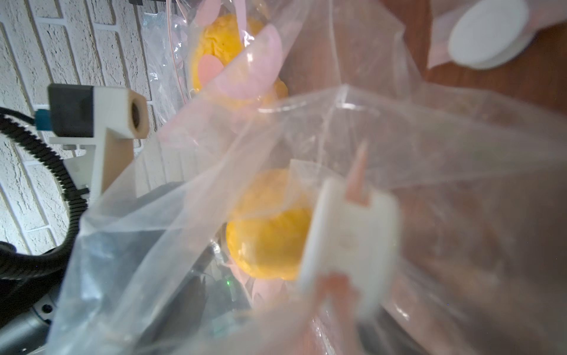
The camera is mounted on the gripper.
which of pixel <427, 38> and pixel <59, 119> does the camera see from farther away pixel <59, 119>
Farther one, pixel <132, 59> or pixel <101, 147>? pixel <132, 59>
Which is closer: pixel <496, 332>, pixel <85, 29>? pixel <496, 332>
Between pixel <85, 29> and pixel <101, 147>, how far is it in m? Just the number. 0.509
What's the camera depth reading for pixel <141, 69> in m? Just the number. 0.501
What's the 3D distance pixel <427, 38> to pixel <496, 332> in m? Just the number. 0.094
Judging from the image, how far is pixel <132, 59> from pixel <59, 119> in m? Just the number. 0.475
